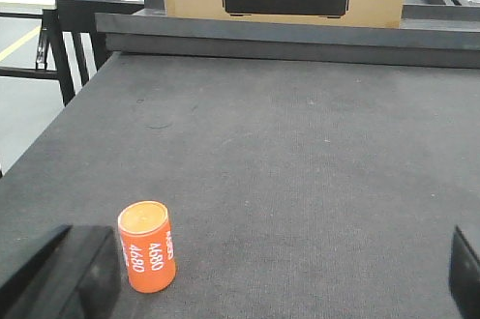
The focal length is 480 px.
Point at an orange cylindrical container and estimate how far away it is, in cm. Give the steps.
Location: (143, 222)
Edge pixels: (140, 201), (155, 291)
Apparent size = sqrt((155 - 140)^2 + (291 - 201)^2) = 91 px
Physical size ≈ 8.6 cm
Distance from the camera = focal length * physical size / apparent size = 480 * 8.6 / 91 = 45.4 cm
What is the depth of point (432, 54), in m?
0.901
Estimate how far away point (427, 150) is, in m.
0.679
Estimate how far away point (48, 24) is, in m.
1.296
